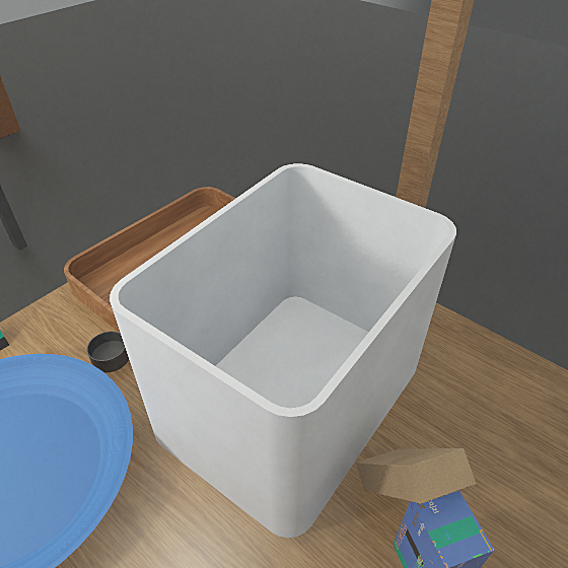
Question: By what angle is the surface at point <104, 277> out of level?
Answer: around 0°

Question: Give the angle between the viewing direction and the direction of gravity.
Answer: around 46°

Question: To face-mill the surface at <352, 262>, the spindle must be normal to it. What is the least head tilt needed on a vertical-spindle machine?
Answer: around 90°

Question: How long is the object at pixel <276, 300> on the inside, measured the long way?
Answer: around 0.276m

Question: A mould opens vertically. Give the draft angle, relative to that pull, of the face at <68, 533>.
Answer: around 56°

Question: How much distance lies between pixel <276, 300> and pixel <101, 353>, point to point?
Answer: around 0.241m

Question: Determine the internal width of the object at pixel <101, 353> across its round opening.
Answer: around 0.047m

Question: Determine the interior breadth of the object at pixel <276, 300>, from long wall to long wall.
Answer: around 0.200m

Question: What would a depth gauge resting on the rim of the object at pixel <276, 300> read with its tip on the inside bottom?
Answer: around 0.213m

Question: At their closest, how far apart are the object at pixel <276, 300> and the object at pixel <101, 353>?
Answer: around 0.092m

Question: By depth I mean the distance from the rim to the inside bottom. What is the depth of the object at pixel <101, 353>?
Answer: around 0.018m

